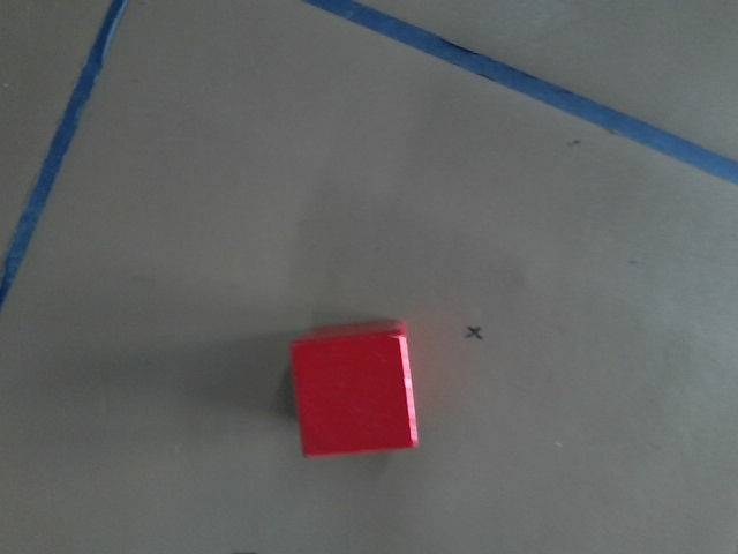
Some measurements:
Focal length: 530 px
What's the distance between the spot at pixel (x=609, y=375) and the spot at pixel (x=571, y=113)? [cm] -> roughly 13 centimetres
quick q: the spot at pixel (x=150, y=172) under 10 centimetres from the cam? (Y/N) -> N
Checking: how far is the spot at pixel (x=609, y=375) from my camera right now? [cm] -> roughly 27 centimetres
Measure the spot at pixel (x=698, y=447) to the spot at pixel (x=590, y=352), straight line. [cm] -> roughly 7 centimetres
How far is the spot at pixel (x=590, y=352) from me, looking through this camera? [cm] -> roughly 27 centimetres
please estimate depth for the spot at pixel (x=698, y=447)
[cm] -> roughly 26 centimetres
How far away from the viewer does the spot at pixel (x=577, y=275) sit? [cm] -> roughly 27 centimetres
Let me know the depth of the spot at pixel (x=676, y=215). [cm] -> roughly 26 centimetres
